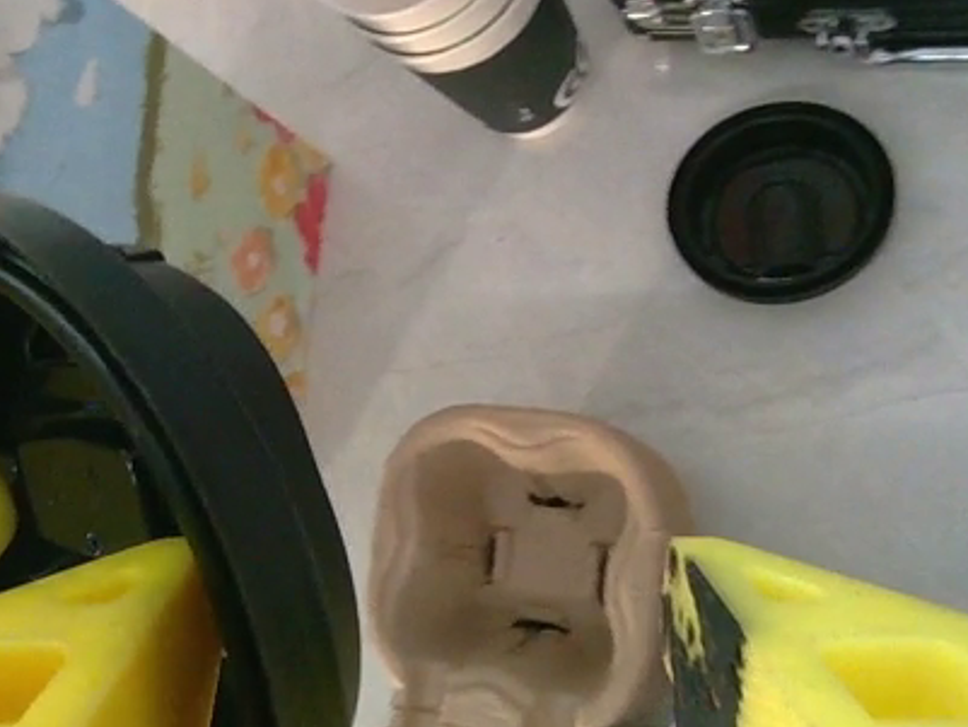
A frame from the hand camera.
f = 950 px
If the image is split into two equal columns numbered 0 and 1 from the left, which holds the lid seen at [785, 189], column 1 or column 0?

column 1

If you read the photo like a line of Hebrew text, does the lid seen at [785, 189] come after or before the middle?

before

